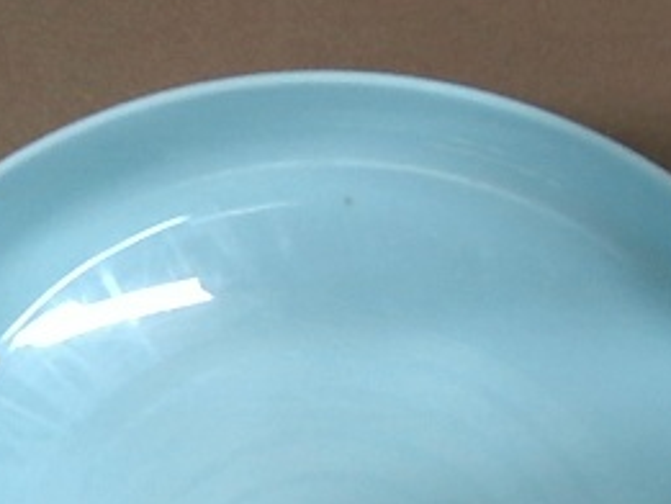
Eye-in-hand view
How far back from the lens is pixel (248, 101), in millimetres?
152
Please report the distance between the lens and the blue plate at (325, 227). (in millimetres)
157
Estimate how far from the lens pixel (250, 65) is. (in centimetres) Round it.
17
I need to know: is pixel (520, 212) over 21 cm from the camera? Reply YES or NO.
NO.
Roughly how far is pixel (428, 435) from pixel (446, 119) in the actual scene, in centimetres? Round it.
5
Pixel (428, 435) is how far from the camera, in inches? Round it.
6
